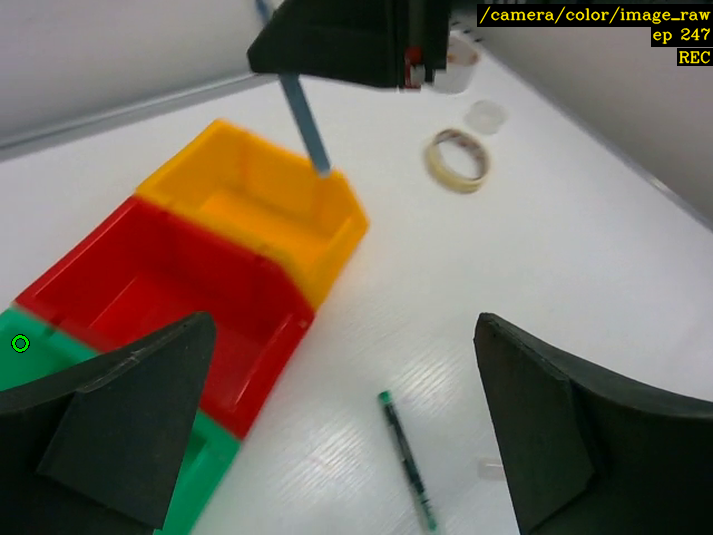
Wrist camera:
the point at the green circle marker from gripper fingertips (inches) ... 10.9
